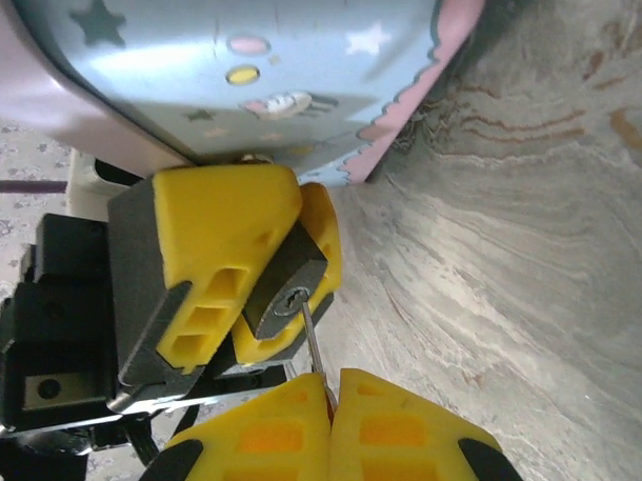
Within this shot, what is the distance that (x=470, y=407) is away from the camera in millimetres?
135

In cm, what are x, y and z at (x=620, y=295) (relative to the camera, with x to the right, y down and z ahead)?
(5.7, 1.0, 7.7)

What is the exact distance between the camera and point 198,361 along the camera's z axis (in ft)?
0.41

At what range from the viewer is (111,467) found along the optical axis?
628 mm

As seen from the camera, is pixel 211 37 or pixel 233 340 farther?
pixel 233 340

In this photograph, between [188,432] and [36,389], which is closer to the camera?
[188,432]

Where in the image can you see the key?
(313, 356)

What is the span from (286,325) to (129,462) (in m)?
0.67

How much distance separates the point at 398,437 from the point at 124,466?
0.72 metres

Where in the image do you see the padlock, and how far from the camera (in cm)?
(285,293), 11.3 cm

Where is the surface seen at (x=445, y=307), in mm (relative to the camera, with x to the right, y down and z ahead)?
(44, 24, 144)

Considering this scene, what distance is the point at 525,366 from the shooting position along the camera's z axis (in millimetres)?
106

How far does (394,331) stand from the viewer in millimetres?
195

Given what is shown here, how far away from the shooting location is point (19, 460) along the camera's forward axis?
7.48 inches

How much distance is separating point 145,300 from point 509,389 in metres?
0.10

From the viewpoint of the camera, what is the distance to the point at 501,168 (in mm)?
106

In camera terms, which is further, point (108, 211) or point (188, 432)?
point (108, 211)

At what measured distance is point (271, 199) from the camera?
10.6cm

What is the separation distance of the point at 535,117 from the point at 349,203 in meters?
0.15
